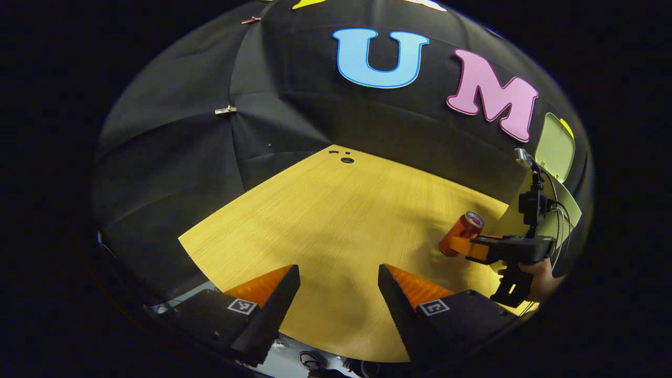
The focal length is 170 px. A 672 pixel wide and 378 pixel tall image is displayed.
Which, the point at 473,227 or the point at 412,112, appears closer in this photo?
the point at 473,227

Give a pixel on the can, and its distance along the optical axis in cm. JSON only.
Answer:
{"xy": [471, 223], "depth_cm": 24.0}

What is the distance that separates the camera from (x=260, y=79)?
1.769ft

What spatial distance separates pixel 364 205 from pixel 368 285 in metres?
0.24

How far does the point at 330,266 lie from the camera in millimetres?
281

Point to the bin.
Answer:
[569, 213]

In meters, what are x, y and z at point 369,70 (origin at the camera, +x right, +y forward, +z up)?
(0.122, 0.443, 0.498)

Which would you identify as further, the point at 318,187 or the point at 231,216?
the point at 318,187

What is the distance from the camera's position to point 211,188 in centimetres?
60.2

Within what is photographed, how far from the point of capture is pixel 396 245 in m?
0.34

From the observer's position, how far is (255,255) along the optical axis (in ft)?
0.90

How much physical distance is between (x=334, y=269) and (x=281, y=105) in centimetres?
77.4

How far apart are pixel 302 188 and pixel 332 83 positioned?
50.3 cm

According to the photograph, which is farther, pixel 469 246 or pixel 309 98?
pixel 309 98

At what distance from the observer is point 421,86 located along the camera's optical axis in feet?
1.35

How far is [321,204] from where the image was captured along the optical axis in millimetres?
427

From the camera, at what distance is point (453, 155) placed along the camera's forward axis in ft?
1.70

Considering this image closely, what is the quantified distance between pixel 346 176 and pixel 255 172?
471 mm

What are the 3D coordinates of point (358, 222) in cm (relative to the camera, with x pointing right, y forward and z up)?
(5.4, 38.8, -7.9)
